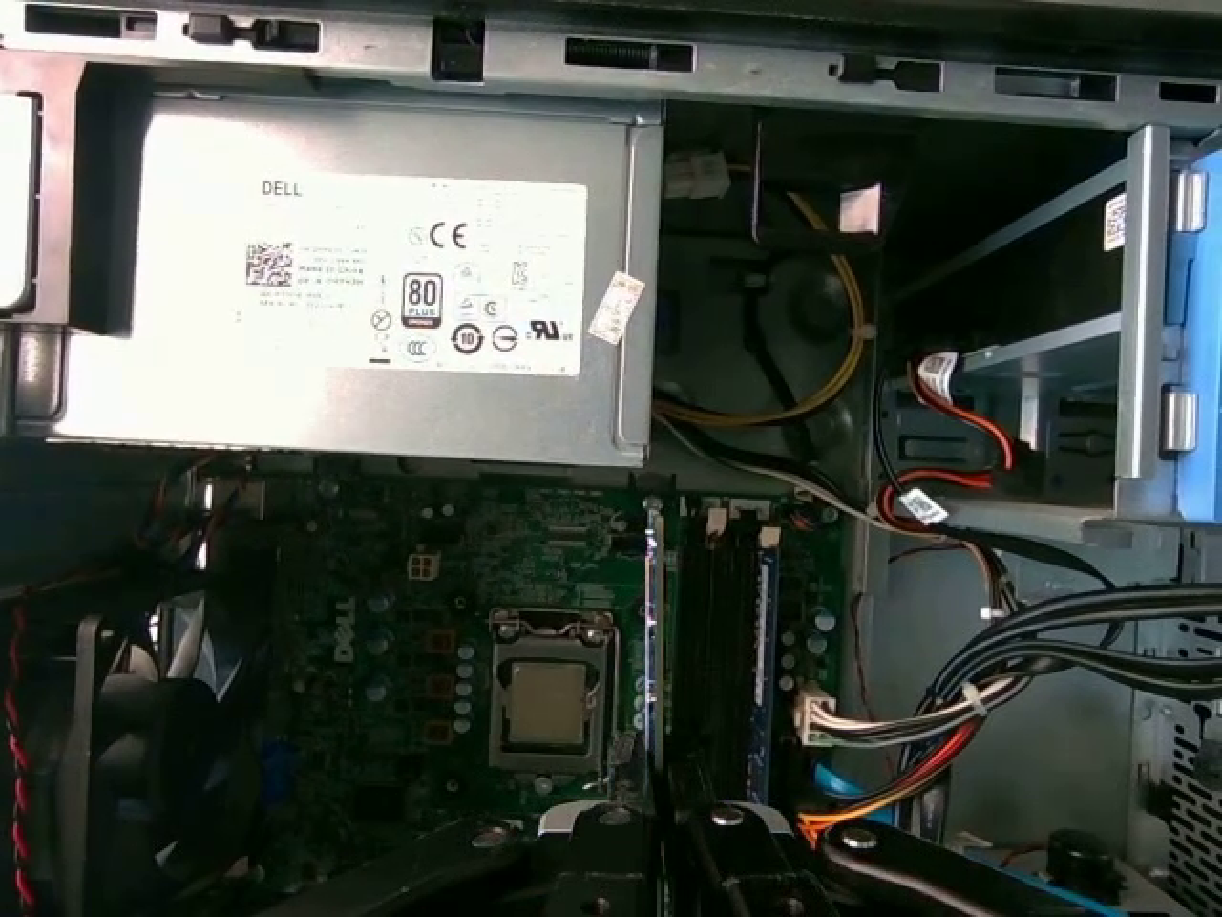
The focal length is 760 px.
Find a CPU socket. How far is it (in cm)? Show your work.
Pixel: (554, 669)
Edges: (552, 610), (552, 772)
Size in the image = 772 - 610 = 162 px
Physical size ≈ 6.5 cm
Distance from the camera = focal length * physical size / size in the image = 760 * 6.5 / 162 = 30.5 cm
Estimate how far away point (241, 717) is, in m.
0.252
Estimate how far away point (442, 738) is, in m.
0.301
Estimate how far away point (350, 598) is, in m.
0.307
